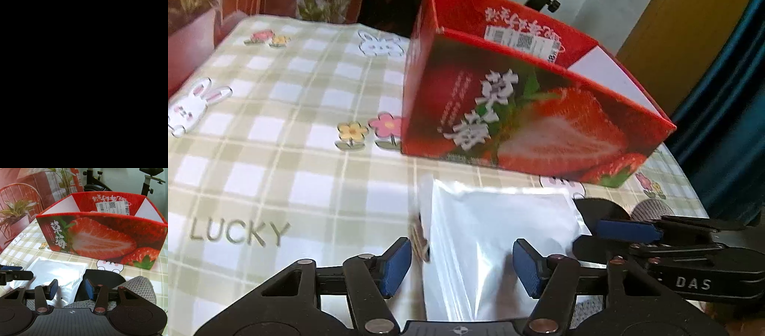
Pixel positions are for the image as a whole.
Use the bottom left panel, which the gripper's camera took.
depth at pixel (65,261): 10.6 inches.
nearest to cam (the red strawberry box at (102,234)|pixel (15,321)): Pixel (15,321).
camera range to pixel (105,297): 2.7 inches.
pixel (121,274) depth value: 8.5 inches.
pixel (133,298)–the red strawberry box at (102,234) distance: 5.7 inches.
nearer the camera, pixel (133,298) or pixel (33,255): Pixel (133,298).
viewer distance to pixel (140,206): 11.6 inches.
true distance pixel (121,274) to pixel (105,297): 6.5 inches.
